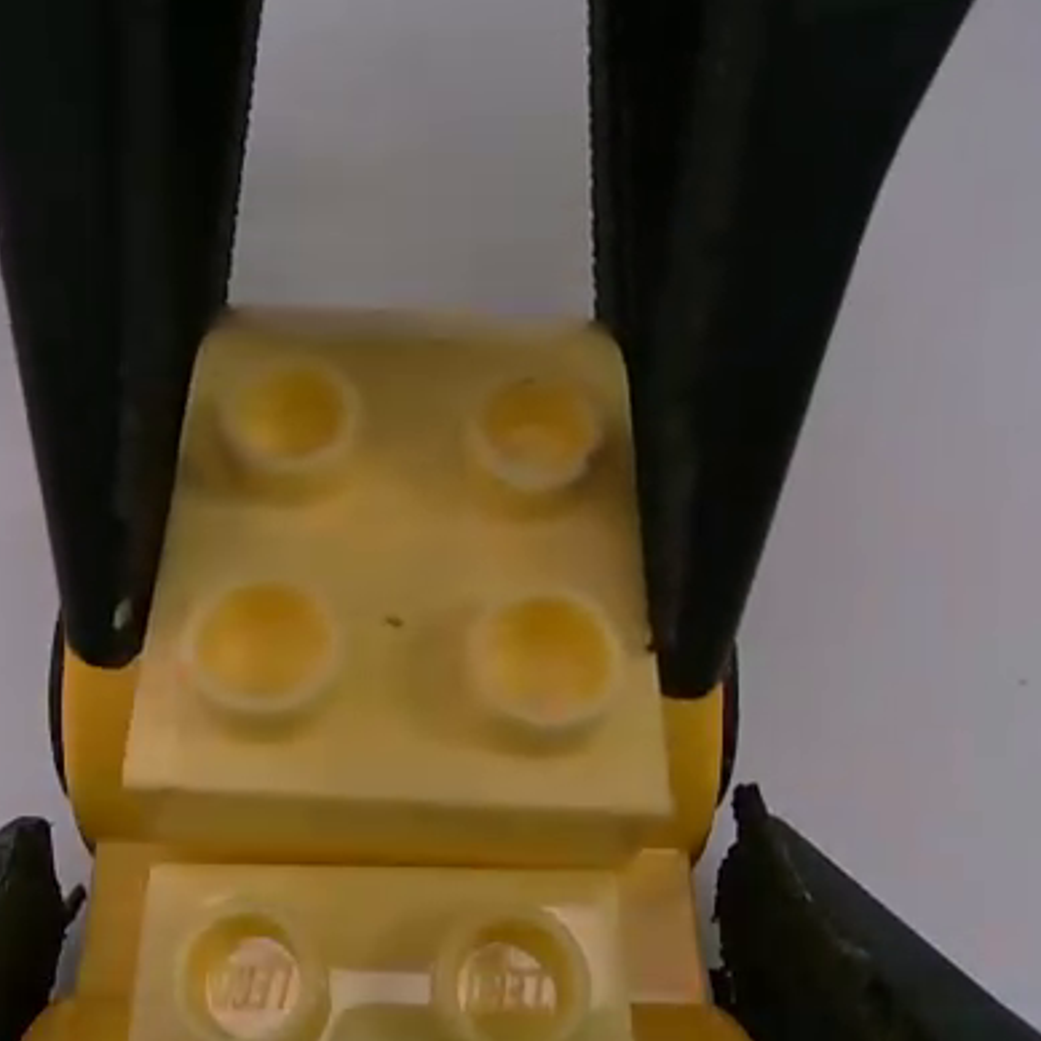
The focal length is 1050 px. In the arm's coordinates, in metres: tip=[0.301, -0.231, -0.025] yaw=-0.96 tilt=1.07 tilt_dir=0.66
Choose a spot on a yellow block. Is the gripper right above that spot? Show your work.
Yellow block: pixel (405, 565)
Spot straight below the gripper: (370, 884)
Error right in the image ≈ 0.006 m
Error up in the image ≈ 0.010 m
Image right, in the arm's axes = (cos(yaw), sin(yaw)) = (cos(-0.96), sin(-0.96)) = (0.574, -0.819)
Image up, in the arm's axes = (-sin(yaw), cos(yaw)) = (0.819, 0.574)
Move = error right * image right + error up * image up = 0.006 * (0.574, -0.819) + 0.010 * (0.819, 0.574) = (0.012, 0.001) m
Goal = tip + move = (0.301, -0.231) + (0.012, 0.001) = (0.313, -0.230) m
Distance to move = sqrt(0.012^2 + 0.001^2) = 0.012 m
Lined up (within 0.02 m)? 0.012 < 0.02, so yes
